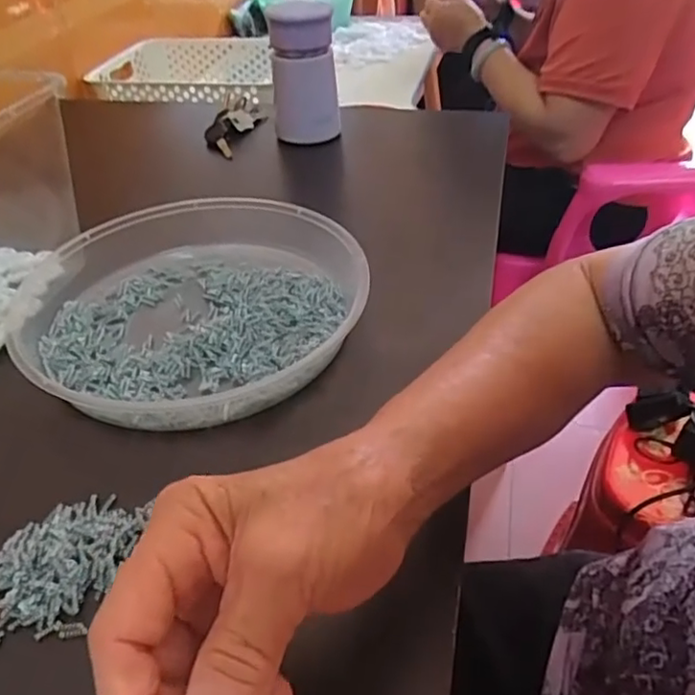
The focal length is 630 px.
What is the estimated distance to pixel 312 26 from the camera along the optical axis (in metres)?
0.62

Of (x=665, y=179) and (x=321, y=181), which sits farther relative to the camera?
(x=665, y=179)

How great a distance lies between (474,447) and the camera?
0.851 feet

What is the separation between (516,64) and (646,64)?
20.0 cm

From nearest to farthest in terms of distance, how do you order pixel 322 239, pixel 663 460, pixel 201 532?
pixel 201 532, pixel 322 239, pixel 663 460

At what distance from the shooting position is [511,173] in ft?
3.34

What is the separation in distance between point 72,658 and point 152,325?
0.753ft

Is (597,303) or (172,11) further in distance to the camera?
(172,11)

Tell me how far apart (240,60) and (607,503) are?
89.4 centimetres

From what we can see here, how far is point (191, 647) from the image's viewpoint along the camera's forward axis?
0.21 m

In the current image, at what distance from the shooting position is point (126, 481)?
0.35m

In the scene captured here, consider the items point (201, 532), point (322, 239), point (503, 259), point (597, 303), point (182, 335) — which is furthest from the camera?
point (503, 259)

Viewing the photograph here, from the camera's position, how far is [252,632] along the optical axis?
18.6cm

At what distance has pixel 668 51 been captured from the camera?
84.4 cm

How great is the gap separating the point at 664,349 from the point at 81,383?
336 millimetres

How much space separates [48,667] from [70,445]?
0.13 metres

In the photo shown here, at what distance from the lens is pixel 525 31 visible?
1124 mm

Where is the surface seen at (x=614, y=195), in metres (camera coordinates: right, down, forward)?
(0.382, -0.218, 0.892)

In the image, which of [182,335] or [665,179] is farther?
[665,179]

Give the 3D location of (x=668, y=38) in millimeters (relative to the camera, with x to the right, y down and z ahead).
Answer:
(422, -406, 816)

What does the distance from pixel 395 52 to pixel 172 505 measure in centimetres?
133.3

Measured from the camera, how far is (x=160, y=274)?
0.49 m

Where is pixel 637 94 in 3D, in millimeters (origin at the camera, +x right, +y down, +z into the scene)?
(409, -357, 878)
